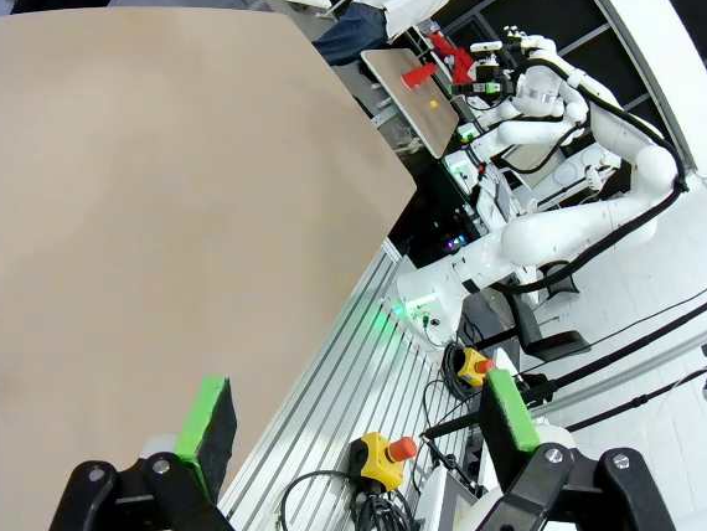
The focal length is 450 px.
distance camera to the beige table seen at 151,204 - 460 millimetres
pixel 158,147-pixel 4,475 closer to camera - pixel 4,475
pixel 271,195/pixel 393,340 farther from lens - pixel 393,340
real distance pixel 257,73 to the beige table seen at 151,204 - 436 millimetres
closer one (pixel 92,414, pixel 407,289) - pixel 92,414
